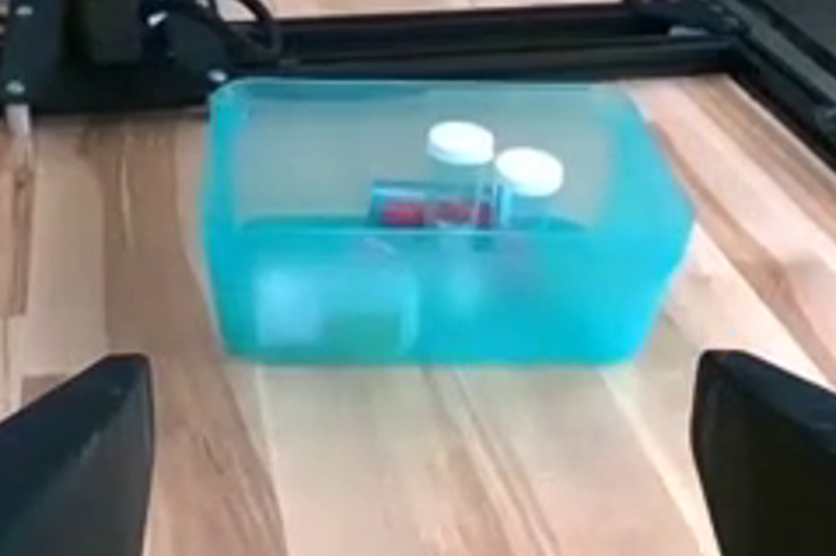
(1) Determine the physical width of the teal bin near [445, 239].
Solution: Approximately 6.9 in
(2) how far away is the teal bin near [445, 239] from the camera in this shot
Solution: Approximately 15.9 in
